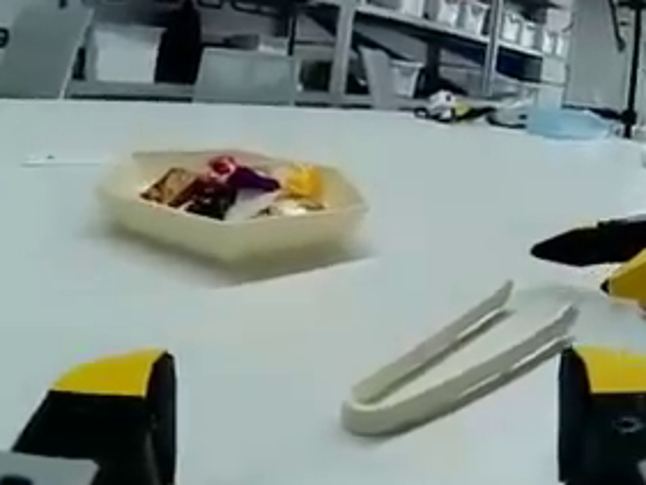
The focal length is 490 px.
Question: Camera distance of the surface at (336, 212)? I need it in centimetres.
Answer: 32.2cm.

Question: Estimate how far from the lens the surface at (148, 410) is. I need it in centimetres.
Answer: 9.1cm.

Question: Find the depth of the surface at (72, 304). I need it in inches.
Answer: 8.9in.

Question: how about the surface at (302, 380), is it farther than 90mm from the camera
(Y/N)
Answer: Y.

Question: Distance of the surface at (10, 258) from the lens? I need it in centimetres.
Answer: 25.4cm.

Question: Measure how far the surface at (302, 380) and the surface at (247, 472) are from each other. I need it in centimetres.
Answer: 5.8cm.

